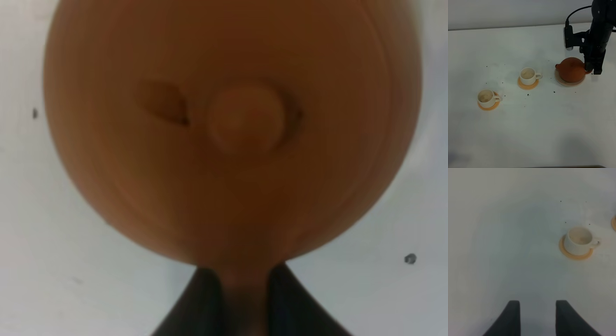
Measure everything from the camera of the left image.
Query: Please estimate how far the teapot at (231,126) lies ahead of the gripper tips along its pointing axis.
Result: About 3.2 centimetres
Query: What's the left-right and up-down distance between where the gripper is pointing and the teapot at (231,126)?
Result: 0.2 centimetres left, 3.5 centimetres up
